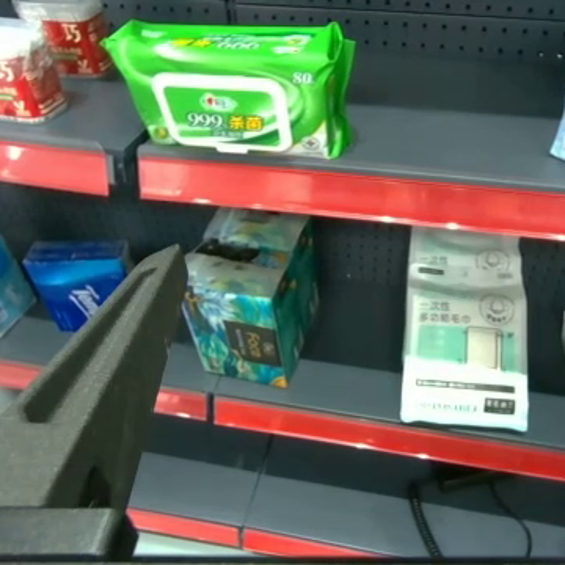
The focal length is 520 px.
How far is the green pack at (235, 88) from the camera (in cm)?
44.3
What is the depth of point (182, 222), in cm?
87.5
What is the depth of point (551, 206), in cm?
44.7
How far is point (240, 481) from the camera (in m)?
0.986
